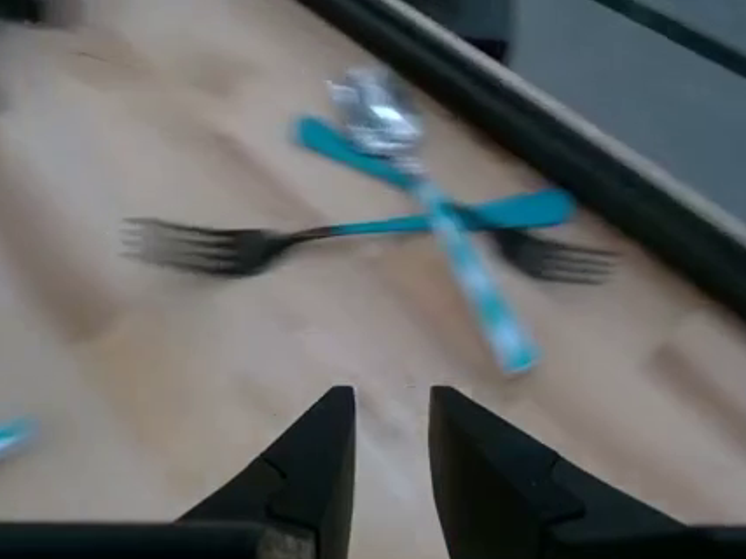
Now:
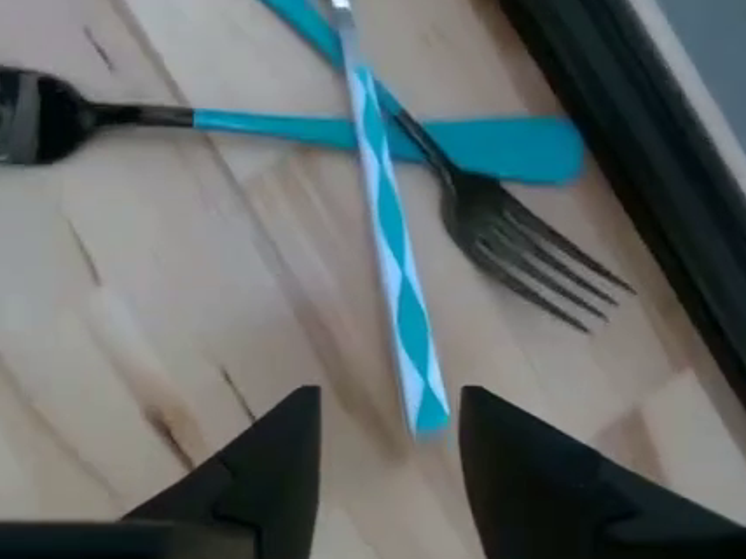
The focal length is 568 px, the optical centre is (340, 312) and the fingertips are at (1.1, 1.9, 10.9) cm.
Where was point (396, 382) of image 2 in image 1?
[486, 346]
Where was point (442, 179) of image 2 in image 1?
[489, 234]
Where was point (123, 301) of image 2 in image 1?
[316, 334]
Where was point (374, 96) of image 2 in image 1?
[436, 201]
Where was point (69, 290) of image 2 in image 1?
[283, 335]
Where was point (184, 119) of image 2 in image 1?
[327, 233]
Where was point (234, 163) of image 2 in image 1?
[361, 251]
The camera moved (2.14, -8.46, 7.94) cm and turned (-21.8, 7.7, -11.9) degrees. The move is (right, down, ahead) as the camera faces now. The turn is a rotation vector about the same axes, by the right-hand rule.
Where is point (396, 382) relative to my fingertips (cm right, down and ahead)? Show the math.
In image 1: (486, 346)
Lens distortion: small
Corrected for the turn = (486, 346) rotated by (21.8, -7.7, 11.9) degrees = (424, 149)
Disparity in y = 149 − 382 = -233 px
Pixels from centre = 149 − 312 = -163 px
Depth = (focal length × move down − pixels from centre × move ahead) ÷ disparity = (568 × (-8.46) − (-163) × 7.94) ÷ (-233) = (-4805.28 − (-1294.22)) ÷ (-233) = -3511.06 ÷ (-233) = 15.1 cm
Right of the camera = (x − centre x) × depth ÷ focal length = (396 − 340) × 15.1 ÷ 568 = 1.5 cm
Down from the camera = (y − centre y) × depth ÷ focal length = (382 − 312) × 15.1 ÷ 568 = 1.9 cm
Offset = (right, down, depth) − fingertips = (1.5, 1.9, 15.1) − (1.1, 1.9, 10.9) = (0.4, 0.0, 4.2) cm
Between the fingers? no
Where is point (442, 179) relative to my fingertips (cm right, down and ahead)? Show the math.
In image 1: (489, 234)
Lens distortion: small
Corrected for the turn = (489, 234) rotated by (21.8, -7.7, 11.9) degrees = (461, 27)
Disparity in y = 27 − 179 = -152 px
Pixels from centre = 27 − 312 = -285 px
Depth = (focal length × move down − pixels from centre × move ahead) ÷ disparity = (568 × (-8.46) − (-285) × 7.94) ÷ (-152) = (-4805.28 − (-2262.9)) ÷ (-152) = -2542.38 ÷ (-152) = 16.7 cm
Right of the camera = (x − centre x) × depth ÷ focal length = (442 − 340) × 16.7 ÷ 568 = 3.0 cm
Down from the camera = (y − centre y) × depth ÷ focal length = (179 − 312) × 16.7 ÷ 568 = -3.9 cm
Offset = (right, down, depth) − fingertips = (3.0, -3.9, 16.7) − (1.1, 1.9, 10.9) = (1.9, -5.8, 5.8) cm
Between the fingers? no
